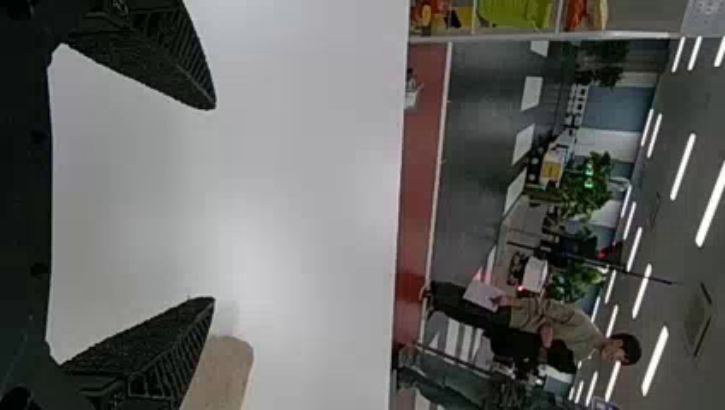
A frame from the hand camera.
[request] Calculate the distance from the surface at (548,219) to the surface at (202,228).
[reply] 829.0 cm
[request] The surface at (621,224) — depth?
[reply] 789.0 cm
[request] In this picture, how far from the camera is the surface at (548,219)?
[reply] 760.6 cm
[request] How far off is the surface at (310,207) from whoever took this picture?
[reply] 45.7 cm
